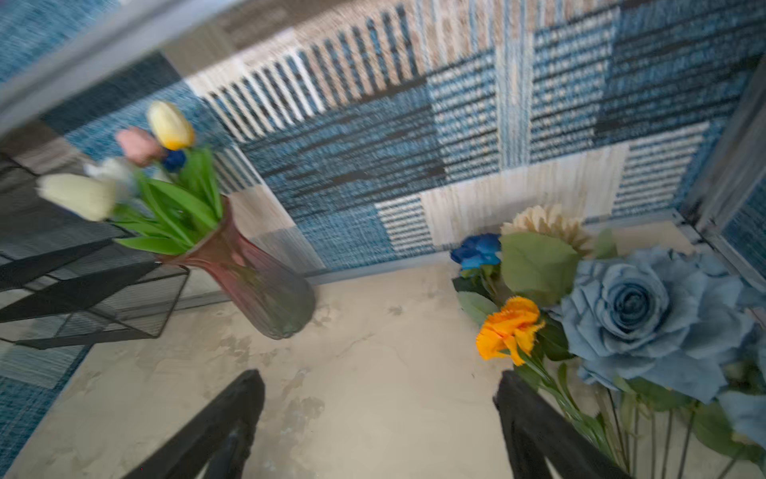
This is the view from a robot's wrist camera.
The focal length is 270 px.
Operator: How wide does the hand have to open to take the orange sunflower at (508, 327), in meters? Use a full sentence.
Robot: Width-wise, the orange sunflower at (508, 327) comes in at 0.050 meters.
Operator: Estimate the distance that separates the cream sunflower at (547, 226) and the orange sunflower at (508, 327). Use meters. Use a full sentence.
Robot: Measured point to point, the cream sunflower at (547, 226) and the orange sunflower at (508, 327) are 0.109 meters apart.
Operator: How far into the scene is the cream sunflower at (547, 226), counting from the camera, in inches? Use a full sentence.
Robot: The camera sees the cream sunflower at (547, 226) at a depth of 11.2 inches.
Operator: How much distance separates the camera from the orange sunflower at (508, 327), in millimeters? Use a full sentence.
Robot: Looking through the camera, the orange sunflower at (508, 327) is about 260 millimeters away.
